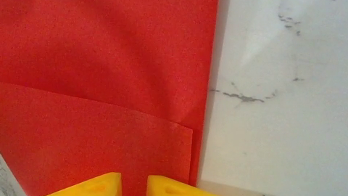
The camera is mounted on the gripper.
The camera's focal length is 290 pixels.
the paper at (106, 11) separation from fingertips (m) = 0.060
